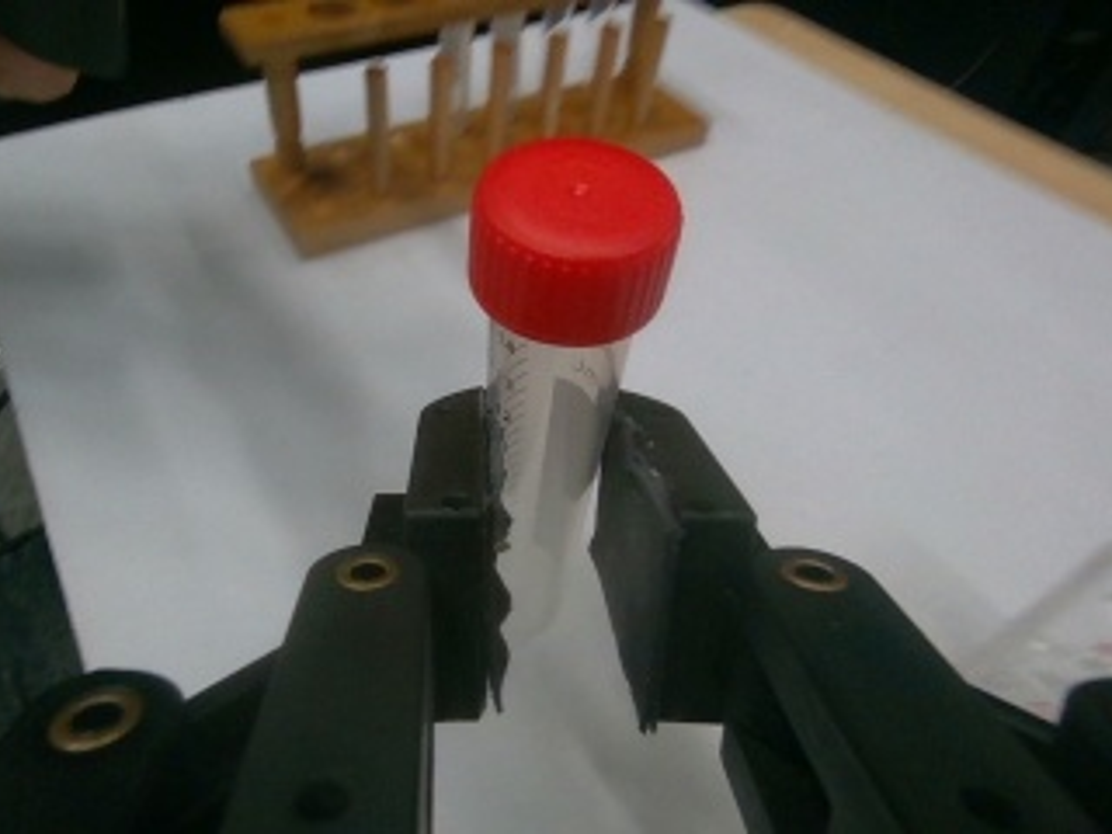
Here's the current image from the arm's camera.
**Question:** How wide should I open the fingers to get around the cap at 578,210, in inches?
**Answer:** 0.6 in.

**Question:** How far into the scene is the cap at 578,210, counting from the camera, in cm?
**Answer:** 5.7 cm.

